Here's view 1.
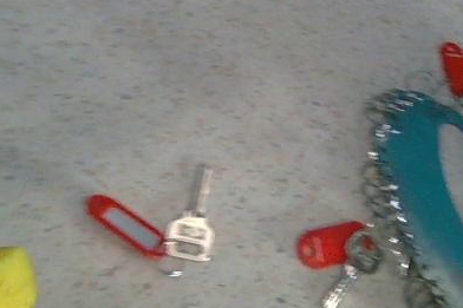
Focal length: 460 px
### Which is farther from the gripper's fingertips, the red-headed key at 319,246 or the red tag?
red tag

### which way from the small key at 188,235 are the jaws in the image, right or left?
right

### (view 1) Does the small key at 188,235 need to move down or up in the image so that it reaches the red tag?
up

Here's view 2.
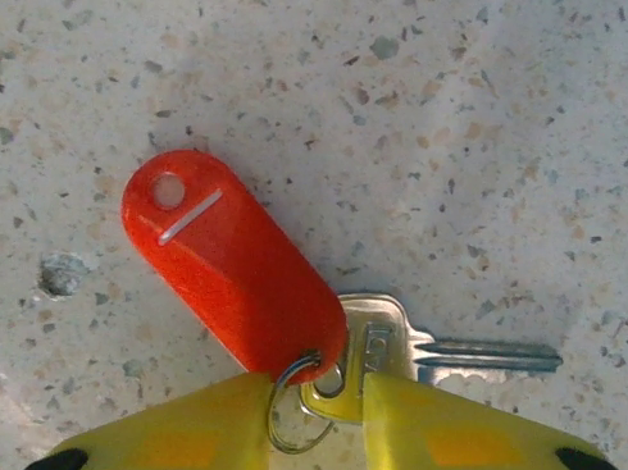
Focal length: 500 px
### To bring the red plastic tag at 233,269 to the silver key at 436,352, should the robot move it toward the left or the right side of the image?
right

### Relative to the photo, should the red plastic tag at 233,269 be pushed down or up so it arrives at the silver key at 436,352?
down

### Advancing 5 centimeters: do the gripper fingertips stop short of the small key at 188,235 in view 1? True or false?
True.

